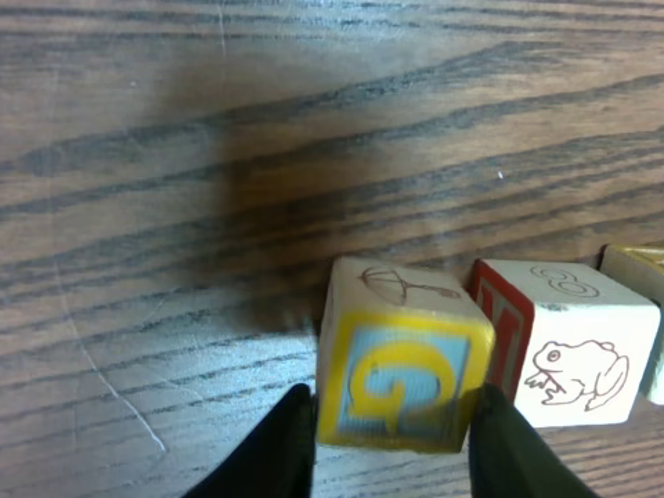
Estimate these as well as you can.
**Question:** Left or right: where is the small wooden block seen at (574, 323) relative to the jaws?
**Answer:** right

**Question:** Say the depth of the small wooden block seen at (574, 323). In cm, please.
**Answer:** 9.1 cm

